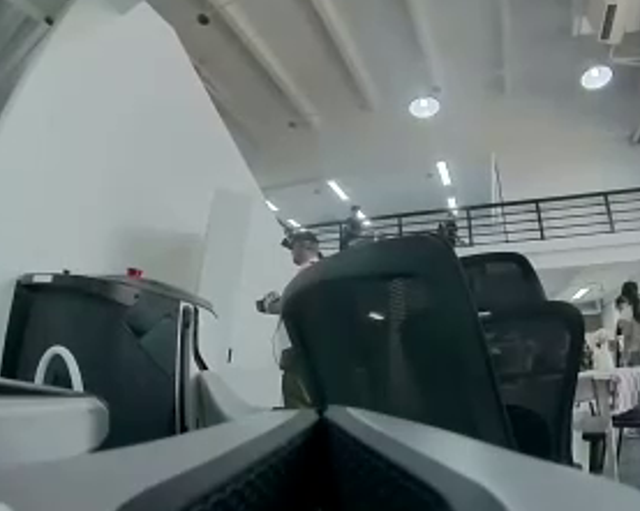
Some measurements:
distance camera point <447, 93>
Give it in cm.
577.8
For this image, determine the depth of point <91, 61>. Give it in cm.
124.0
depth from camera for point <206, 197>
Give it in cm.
308.3
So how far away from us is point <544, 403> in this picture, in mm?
744
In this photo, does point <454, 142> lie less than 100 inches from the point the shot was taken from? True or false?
false
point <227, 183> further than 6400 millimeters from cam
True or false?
false
